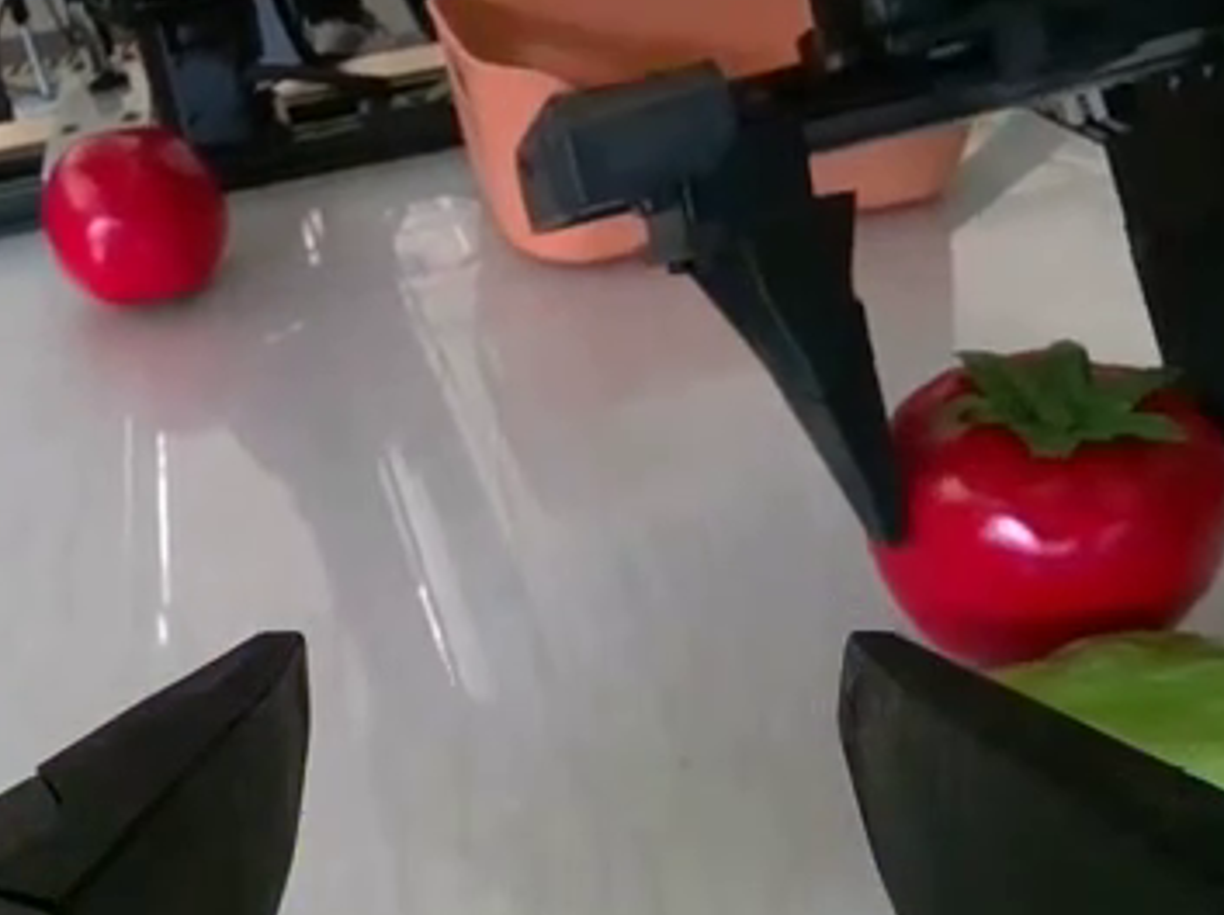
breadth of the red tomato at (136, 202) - 0.07 metres
